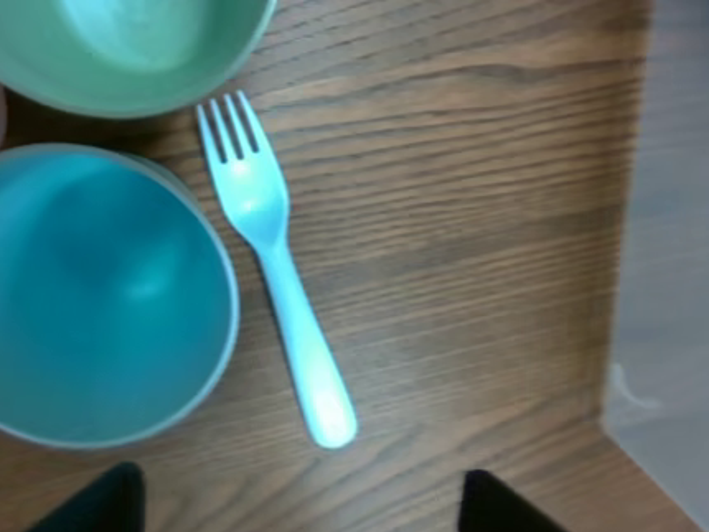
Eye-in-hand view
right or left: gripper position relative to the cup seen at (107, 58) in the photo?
right
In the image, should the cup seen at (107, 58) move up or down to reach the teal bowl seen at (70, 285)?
down
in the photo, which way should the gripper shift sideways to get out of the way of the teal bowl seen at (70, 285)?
right
